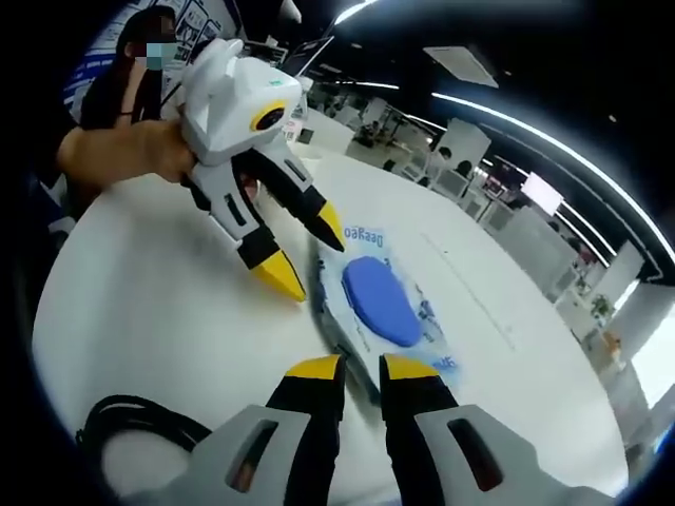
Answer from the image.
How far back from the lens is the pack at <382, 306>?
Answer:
about 202 mm
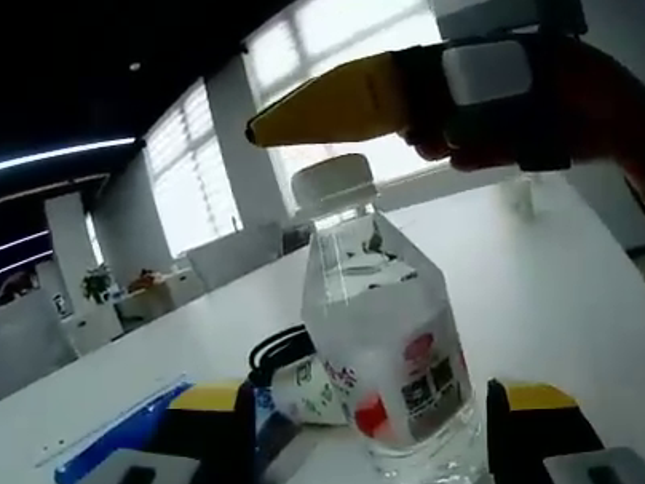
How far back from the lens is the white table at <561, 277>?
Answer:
about 317 mm
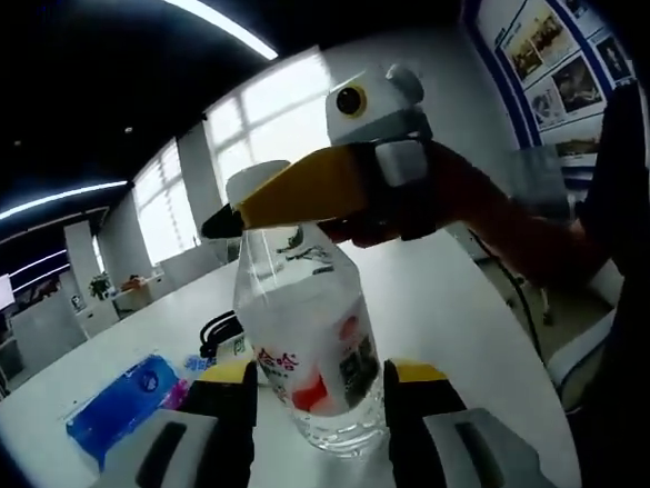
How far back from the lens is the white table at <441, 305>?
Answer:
about 263 mm
